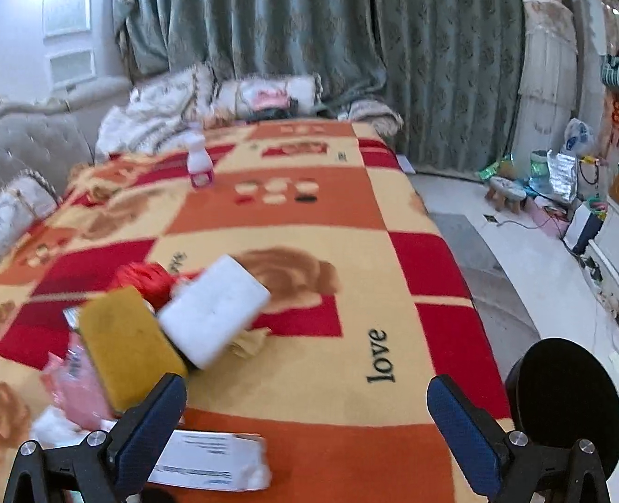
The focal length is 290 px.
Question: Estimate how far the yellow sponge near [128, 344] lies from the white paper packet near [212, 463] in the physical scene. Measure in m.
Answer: 0.106 m

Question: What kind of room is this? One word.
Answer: Bedroom

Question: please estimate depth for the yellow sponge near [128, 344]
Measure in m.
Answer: 0.174 m

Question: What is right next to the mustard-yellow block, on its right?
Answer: A white block

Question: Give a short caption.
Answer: Assorted items on a patterned cover

